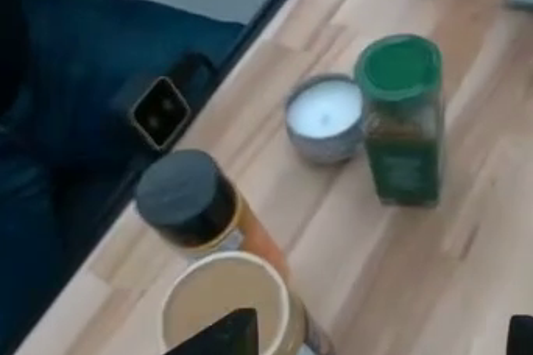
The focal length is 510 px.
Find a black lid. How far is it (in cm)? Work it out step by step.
Location: (186, 195)
Endpoints: (153, 164), (221, 232)
Size in pixels = √((221 - 153)² + (232 - 164)²) = 96 px
Actual size ≈ 4.8 cm
Depth = focal length × actual size / size in pixels = 510 × 4.8 / 96 = 25.5 cm
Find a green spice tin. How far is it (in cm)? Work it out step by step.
Location: (396, 70)
Endpoints: (363, 123), (442, 119)
Size in pixels = √((442 - 363)² + (123 - 119)²) = 79 px
Actual size ≈ 4.2 cm
Depth = focal length × actual size / size in pixels = 510 × 4.2 / 79 = 27.1 cm
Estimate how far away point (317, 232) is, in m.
0.344
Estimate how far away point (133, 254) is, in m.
0.367
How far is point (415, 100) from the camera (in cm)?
24.7
